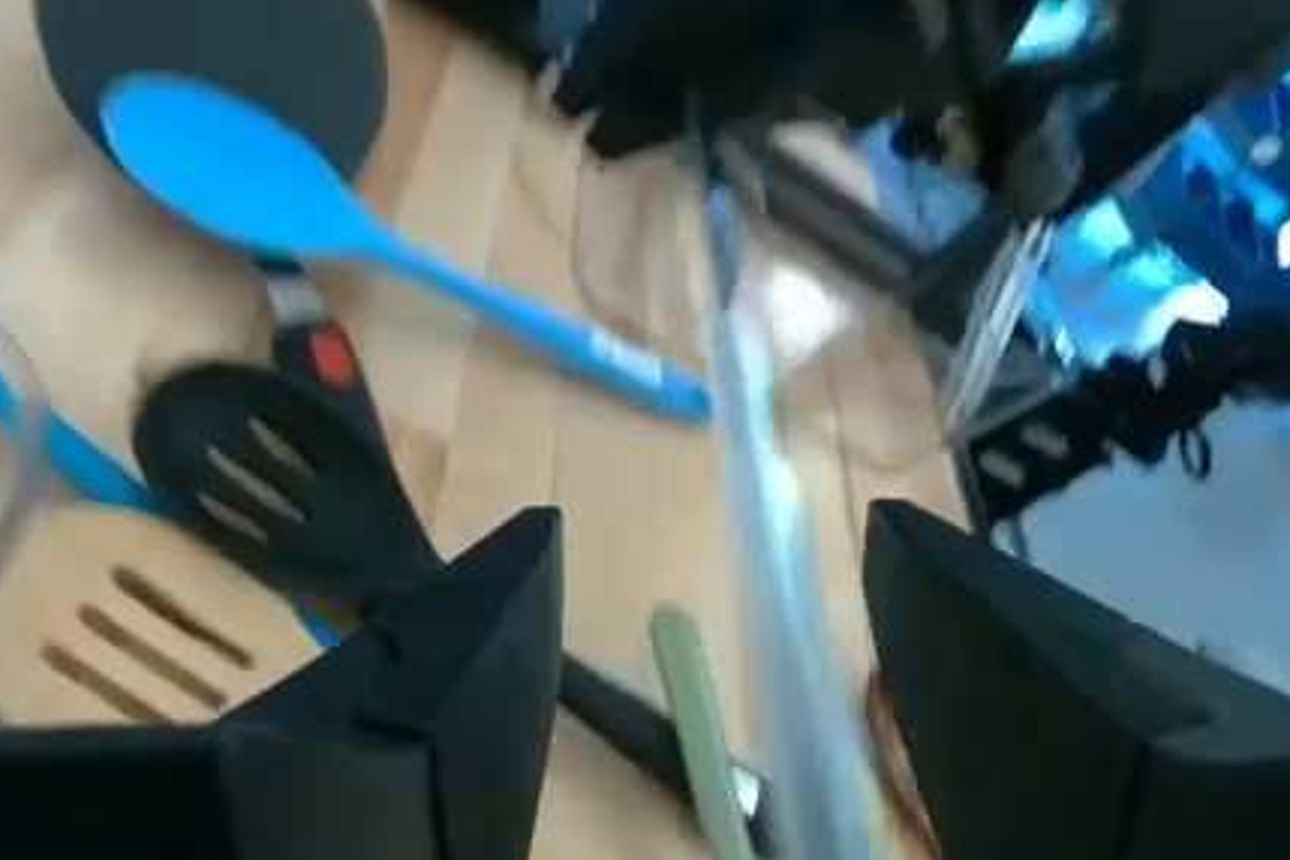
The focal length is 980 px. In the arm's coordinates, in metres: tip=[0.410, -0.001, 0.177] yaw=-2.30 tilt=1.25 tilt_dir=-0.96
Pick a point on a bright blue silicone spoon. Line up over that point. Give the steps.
Bright blue silicone spoon: at (224, 163)
Spot straight below the gripper: below the image
Offset right in the image ≈ -0.079 m
Offset up in the image ≈ 0.228 m
Image right, in the arm's axes = (cos(yaw), sin(yaw)) = (cos(-2.30), sin(-2.30)) = (-0.666, -0.746)
Image up, in the arm's axes = (-sin(yaw), cos(yaw)) = (0.746, -0.666)
Move = offset right · image right + offset up · image up = -0.079 · (-0.666, -0.746) + 0.228 · (0.746, -0.666) = (0.223, -0.093) m
Goal = tip + move = (0.410, -0.001) + (0.223, -0.093) = (0.633, -0.094) m
Length of the move = √(0.223² + (-0.093)²) = 0.242 m
Already lined up (within 0.02 m)? 0.242 ≥ 0.02, so no
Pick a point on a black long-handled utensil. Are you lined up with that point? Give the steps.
Black long-handled utensil: at (257, 443)
Spot straight below the gripper: below the image
Offset right in the image ≈ -0.033 m
Offset up in the image ≈ 0.124 m
Image right, in the arm's axes = (cos(yaw), sin(yaw)) = (cos(-2.30), sin(-2.30)) = (-0.666, -0.746)
Image up, in the arm's axes = (-sin(yaw), cos(yaw)) = (0.746, -0.666)
Move = offset right · image right + offset up · image up = -0.033 · (-0.666, -0.746) + 0.124 · (0.746, -0.666) = (0.114, -0.058) m
Goal = tip + move = (0.410, -0.001) + (0.114, -0.058) = (0.524, -0.059) m
Length of the move = √(0.114² + (-0.058)²) = 0.128 m
Lined up (within 0.02 m)? 0.128 ≥ 0.02, so no
